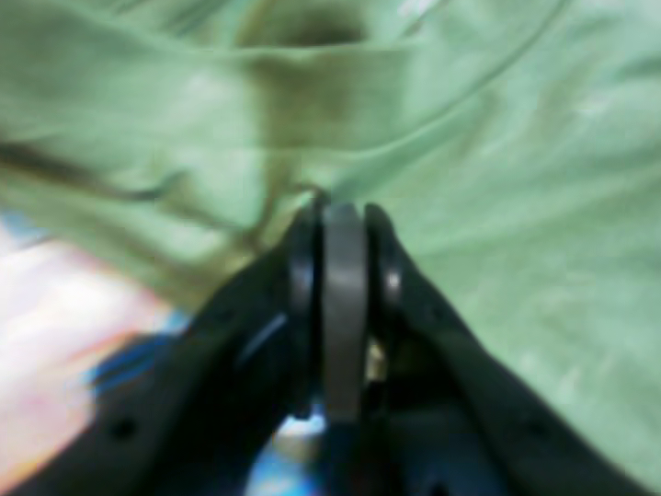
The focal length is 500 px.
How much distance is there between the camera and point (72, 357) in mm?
98

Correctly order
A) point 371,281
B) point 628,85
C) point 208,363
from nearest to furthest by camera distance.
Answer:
point 208,363 < point 371,281 < point 628,85

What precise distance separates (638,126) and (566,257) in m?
0.05

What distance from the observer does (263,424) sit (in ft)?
0.29

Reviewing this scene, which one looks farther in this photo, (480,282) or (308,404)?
(480,282)

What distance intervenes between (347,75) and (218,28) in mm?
33

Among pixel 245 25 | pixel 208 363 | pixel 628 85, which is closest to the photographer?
pixel 208 363

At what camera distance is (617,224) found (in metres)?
0.15

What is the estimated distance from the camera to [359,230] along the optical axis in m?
0.10

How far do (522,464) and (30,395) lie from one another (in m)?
0.09

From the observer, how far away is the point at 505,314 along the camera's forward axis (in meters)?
0.14

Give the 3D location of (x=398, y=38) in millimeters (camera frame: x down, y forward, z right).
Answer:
(-55, 135, 18)

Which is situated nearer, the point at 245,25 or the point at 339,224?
the point at 339,224

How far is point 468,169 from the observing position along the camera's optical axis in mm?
135

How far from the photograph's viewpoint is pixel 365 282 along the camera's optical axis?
91 mm

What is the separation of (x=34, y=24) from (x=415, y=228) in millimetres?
95

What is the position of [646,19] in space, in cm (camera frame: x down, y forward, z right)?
(-7.3, 16.0, 10.2)

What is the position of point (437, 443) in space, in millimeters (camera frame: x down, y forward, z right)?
(30, 75, 16)

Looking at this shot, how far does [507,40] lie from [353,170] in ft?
0.21

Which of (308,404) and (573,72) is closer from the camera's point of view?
(308,404)

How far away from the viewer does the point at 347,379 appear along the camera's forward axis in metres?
0.09

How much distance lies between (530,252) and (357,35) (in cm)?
7.6

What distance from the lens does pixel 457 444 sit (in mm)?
68
